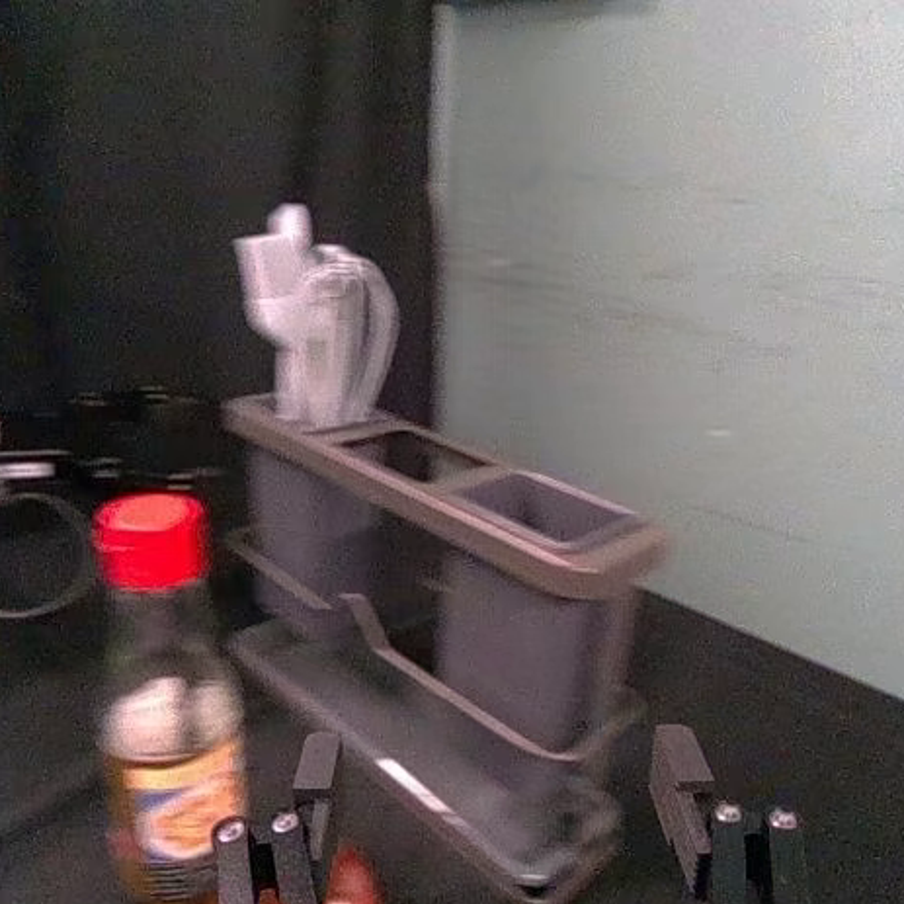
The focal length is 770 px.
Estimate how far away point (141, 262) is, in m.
0.879
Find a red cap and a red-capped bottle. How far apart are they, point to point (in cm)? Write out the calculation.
Red cap: pixel (145, 535), depth ≈ 24.0 cm
Red-capped bottle: pixel (170, 717), depth ≈ 25.8 cm
Difference in the image plane ≈ 6.3 cm
Depth difference = 25.8 − 24.0 = 1.8 cm
Straight-line distance = √(difference in the image plane² + depth difference²) = √(6.3² + 1.8²) = 6.6 cm
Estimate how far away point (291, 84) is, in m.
0.885
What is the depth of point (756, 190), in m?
0.746
